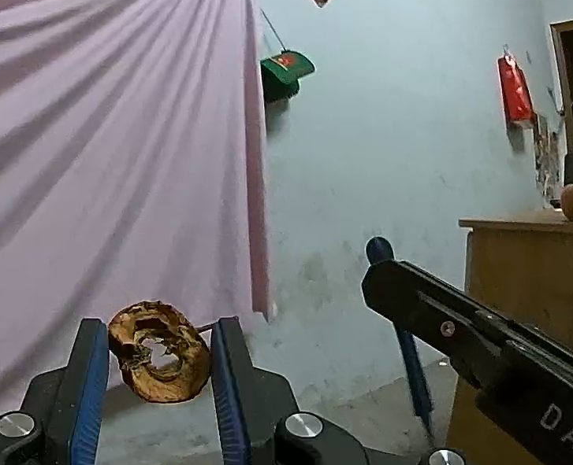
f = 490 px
point column 553, row 112 z-depth: 3.27 m
point column 459, row 279 vs point column 347, row 340 closest: point column 347, row 340
point column 519, row 286 depth estimate: 0.70 m
point column 77, row 90 depth value: 0.96 m
